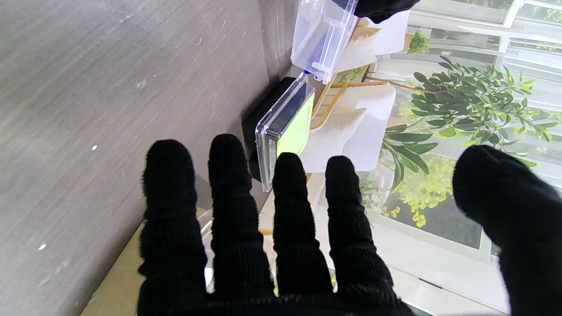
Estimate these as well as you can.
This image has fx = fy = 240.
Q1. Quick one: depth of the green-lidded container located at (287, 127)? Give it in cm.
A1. ~32.9 cm.

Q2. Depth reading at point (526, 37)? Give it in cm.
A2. ~73.9 cm.

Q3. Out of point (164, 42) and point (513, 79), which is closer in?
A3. Point (164, 42).

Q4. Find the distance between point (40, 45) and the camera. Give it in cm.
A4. ~11.4 cm.

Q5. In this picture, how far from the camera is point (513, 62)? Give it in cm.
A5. ~68.6 cm.

